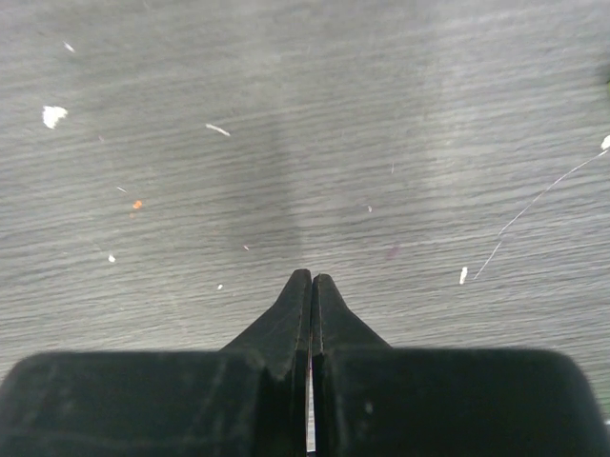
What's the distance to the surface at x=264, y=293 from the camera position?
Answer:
19.0 centimetres
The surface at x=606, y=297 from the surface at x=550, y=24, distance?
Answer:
12.5 centimetres
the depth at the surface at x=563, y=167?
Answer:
16.7 centimetres
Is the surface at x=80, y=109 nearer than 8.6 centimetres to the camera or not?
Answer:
no
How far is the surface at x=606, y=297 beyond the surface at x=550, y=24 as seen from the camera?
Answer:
3.7 centimetres
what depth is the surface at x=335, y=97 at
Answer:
16.1 centimetres
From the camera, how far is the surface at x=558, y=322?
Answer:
19.2 centimetres
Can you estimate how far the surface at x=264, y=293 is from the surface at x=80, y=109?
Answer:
10.7 centimetres
